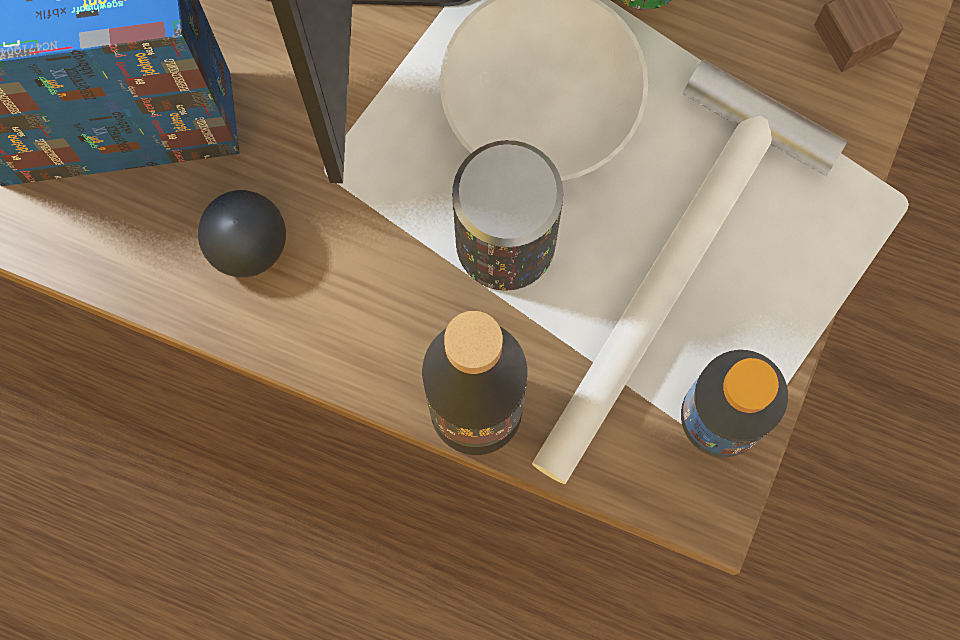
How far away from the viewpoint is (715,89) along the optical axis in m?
1.081

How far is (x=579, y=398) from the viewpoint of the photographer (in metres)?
1.041

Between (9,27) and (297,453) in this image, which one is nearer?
(9,27)

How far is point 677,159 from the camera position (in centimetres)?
109.8

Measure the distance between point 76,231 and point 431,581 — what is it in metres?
0.674

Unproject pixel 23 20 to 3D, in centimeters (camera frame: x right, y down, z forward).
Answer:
(-25.1, -16.5, 89.8)

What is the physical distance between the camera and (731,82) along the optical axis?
108.2 cm

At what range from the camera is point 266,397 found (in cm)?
168.0

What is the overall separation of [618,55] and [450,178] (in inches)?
5.49

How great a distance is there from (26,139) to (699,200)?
430mm

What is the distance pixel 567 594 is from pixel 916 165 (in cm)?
58.3

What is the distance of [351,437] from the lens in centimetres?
167.1

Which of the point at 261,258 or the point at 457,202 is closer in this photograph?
the point at 457,202

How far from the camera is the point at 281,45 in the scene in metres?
1.117

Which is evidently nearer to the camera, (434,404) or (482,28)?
(434,404)

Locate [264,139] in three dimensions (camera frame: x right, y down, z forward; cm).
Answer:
(-14.5, -12.2, 110.3)

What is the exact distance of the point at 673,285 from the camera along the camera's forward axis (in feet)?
3.462
